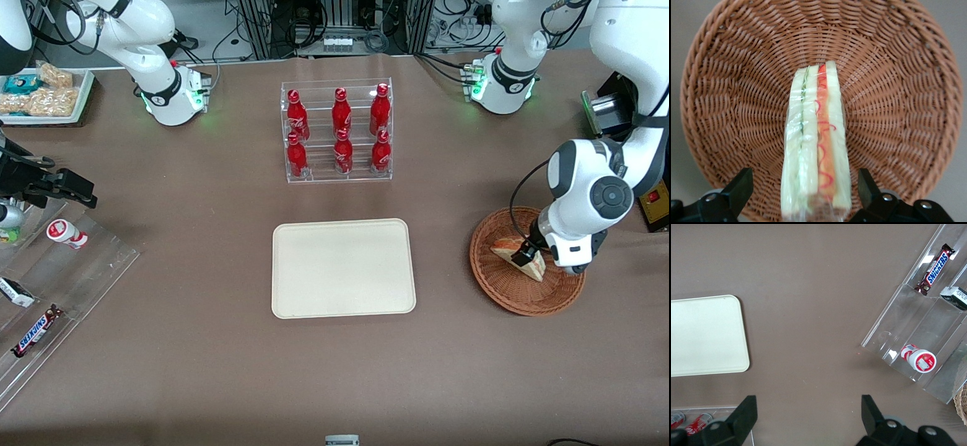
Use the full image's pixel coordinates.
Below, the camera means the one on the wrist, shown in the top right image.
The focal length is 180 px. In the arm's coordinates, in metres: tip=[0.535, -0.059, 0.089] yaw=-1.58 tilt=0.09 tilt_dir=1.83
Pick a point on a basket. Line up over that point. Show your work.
Basket: pixel (893, 92)
Spot straight below the gripper: (807, 170)
Gap right in the image: about 0.095 m
Gap up in the image: about 0.066 m
Image right, in the arm's axes = (cos(yaw), sin(yaw)) = (cos(-1.58), sin(-1.58)) = (-0.009, -1.000)
Image up, in the arm's axes = (-sin(yaw), cos(yaw)) = (1.000, -0.009)
Move = gap right * image right + gap up * image up = 0.095 * (-0.009, -1.000) + 0.066 * (1.000, -0.009) = (0.065, -0.096) m
Target = tip + move = (0.535, -0.059) + (0.065, -0.096) = (0.600, -0.155) m
Distance to move = sqrt(0.065^2 + (-0.096)^2) = 0.116 m
Lined up before moving (within 0.02 m)? 0.116 >= 0.02, so no
